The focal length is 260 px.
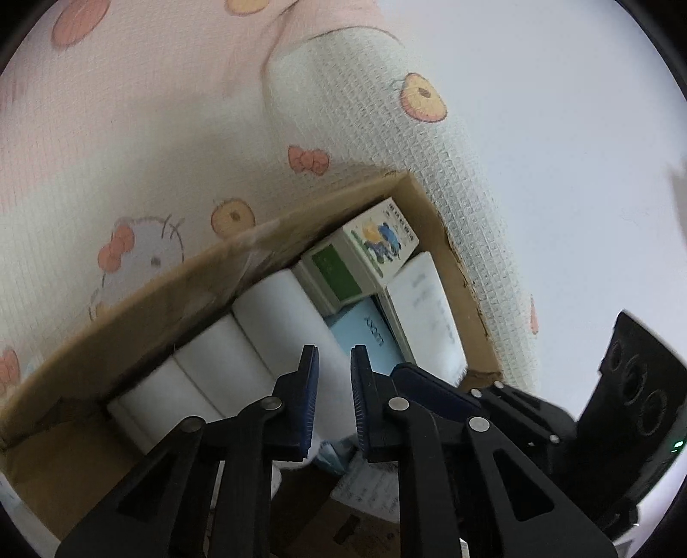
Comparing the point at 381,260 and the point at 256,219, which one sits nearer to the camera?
the point at 381,260

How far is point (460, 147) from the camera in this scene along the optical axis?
0.196 meters

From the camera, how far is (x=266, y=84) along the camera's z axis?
0.752 feet

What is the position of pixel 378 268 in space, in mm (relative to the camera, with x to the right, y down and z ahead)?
(27, -13, 175)

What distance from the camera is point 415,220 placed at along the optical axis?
8.52 inches

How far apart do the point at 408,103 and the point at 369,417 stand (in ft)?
0.775

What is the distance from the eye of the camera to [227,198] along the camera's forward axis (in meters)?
0.288

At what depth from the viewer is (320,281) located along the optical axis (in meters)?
0.188

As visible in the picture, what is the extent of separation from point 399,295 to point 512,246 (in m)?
0.141

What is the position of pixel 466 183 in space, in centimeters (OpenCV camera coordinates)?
(11.4, -9.3, 20.3)

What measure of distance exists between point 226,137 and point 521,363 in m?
0.458

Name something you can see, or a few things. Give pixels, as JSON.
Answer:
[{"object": "patterned cloth", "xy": [129, 142]}]

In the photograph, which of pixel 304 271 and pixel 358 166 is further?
pixel 358 166

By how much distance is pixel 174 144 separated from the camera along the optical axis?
0.239m

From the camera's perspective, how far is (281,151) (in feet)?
0.901

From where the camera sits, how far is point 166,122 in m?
0.225

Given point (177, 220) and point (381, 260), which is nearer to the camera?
point (381, 260)
